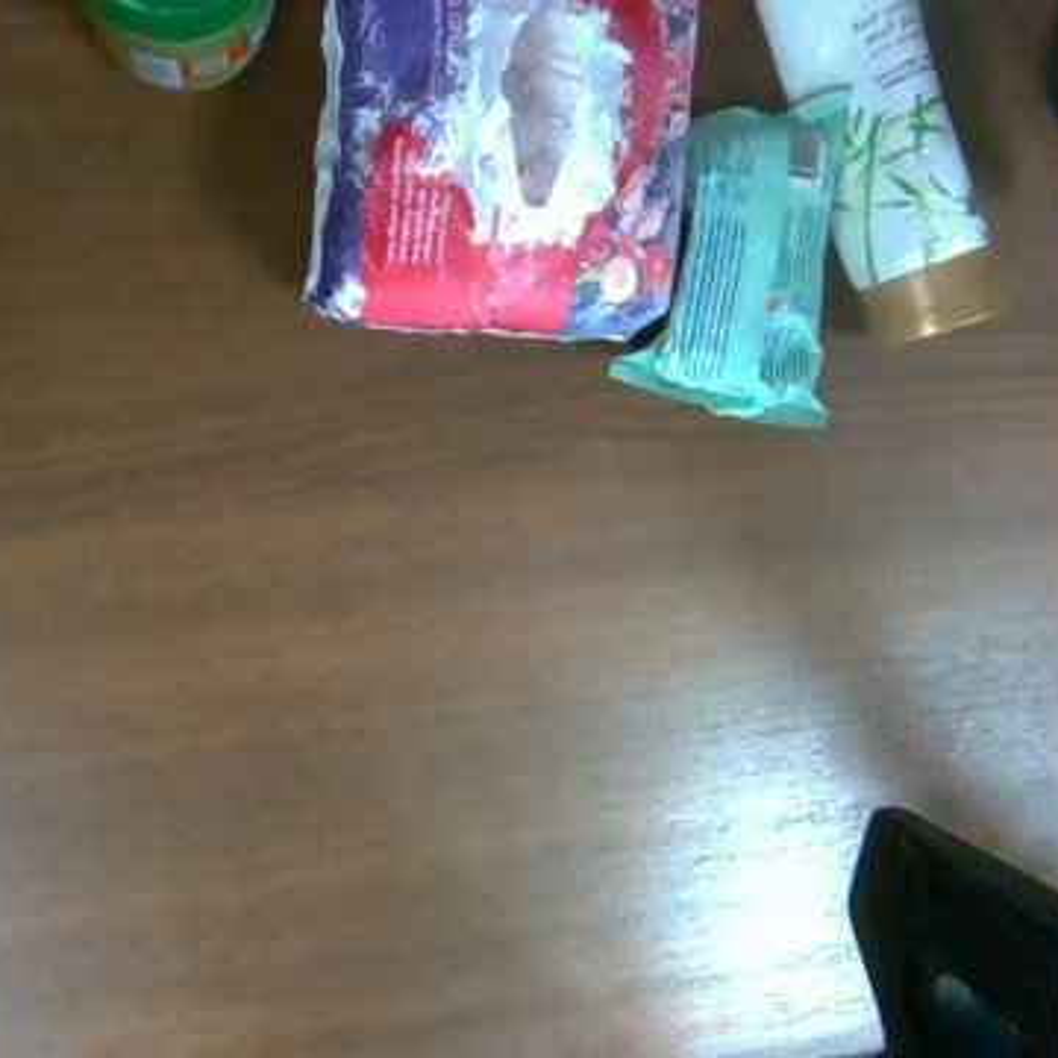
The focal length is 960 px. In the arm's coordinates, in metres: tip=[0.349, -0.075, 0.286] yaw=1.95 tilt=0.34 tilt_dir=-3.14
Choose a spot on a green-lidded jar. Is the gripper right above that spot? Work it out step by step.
Green-lidded jar: at (183, 42)
Spot straight below the gripper: (296, 514)
Error right in the picture: about -0.036 m
Error up in the picture: about 0.154 m
Picture right, in the arm's axes = (cos(yaw), sin(yaw)) = (cos(1.95), sin(1.95)) = (-0.370, 0.929)
Picture up, in the arm's axes = (-sin(yaw), cos(yaw)) = (-0.929, -0.370)
Move = error right * picture right + error up * picture up = -0.036 * (-0.370, 0.929) + 0.154 * (-0.929, -0.370) = (-0.130, -0.090) m
Target = tip + move = (0.349, -0.075) + (-0.130, -0.090) = (0.219, -0.165) m
Length of the move = sqrt((-0.130)^2 + (-0.090)^2) = 0.158 m
Lined up (within 0.02 m)? 0.158 >= 0.02, so no
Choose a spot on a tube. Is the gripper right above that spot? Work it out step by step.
Tube: at (938, 254)
Spot straight below the gripper: (296, 514)
Error right in the picture: about 0.238 m
Error up in the picture: about 0.102 m
Picture right, in the arm's axes = (cos(yaw), sin(yaw)) = (cos(1.95), sin(1.95)) = (-0.370, 0.929)
Picture up, in the arm's axes = (-sin(yaw), cos(yaw)) = (-0.929, -0.370)
Move = error right * picture right + error up * picture up = 0.238 * (-0.370, 0.929) + 0.102 * (-0.929, -0.370) = (-0.183, 0.183) m
Target = tip + move = (0.349, -0.075) + (-0.183, 0.183) = (0.166, 0.108) m
Length of the move = sqrt((-0.183)^2 + 0.183^2) = 0.259 m
Lined up (within 0.02 m)? 0.259 >= 0.02, so no
